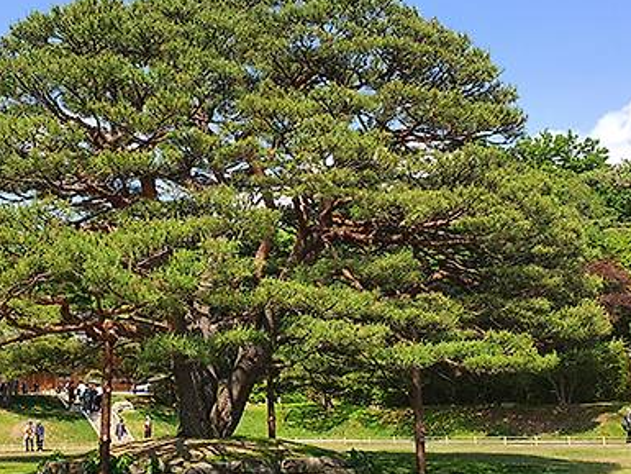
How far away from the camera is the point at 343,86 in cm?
1703

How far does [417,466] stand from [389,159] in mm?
6990

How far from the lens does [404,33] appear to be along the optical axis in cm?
1718

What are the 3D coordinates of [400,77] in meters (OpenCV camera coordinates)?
(1.78, -3.36, 17.39)

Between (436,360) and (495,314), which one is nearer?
(436,360)

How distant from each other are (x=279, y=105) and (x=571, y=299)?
7919 millimetres

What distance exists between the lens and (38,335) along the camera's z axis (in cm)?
1432

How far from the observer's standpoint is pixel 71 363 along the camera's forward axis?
673 inches

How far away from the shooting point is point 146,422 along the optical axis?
95.6 ft

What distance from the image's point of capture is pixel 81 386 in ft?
131

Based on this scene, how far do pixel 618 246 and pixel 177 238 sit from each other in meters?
32.2

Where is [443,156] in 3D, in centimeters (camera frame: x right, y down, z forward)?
(243, -153, 1576)

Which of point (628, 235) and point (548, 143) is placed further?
point (548, 143)

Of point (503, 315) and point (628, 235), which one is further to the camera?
point (628, 235)

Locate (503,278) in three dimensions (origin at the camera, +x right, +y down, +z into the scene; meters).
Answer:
(3.84, 0.85, 16.93)

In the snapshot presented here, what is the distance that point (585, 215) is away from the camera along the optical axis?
35.6 metres

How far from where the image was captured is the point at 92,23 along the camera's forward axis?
15.4m

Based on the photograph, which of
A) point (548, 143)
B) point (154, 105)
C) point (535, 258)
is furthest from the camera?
point (548, 143)

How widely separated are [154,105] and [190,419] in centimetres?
698

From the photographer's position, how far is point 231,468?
1564 centimetres

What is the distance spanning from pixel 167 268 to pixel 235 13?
22.9ft

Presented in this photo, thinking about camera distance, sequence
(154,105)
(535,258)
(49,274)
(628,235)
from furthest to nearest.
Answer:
(628,235)
(535,258)
(154,105)
(49,274)

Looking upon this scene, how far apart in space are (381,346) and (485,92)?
22.8 ft
